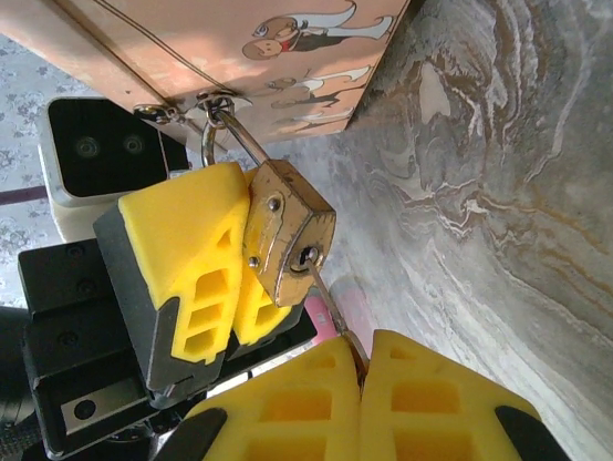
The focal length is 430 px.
Q: When a scanner sweeps this picture from top to bottom, does it reach the box clasp at (210, 103) later than the tiny brass padlock at (288, 234)? Format: JSON
A: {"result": "no"}
Q: Which direction, right or left, would you tug the box clasp at (210, 103) to get it nearer the middle of the image? Format: JSON
A: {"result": "right"}
Q: Measuring the box clasp at (210, 103)'s sideways offset from the gripper along the camera's left-to-right axis, is it negative or positive? Format: JSON
A: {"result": "negative"}
Q: Scanning the photo bottom row first and moving up, which gets encountered later, the tiny brass padlock at (288, 234) or the box clasp at (210, 103)? Format: JSON
A: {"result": "the box clasp"}
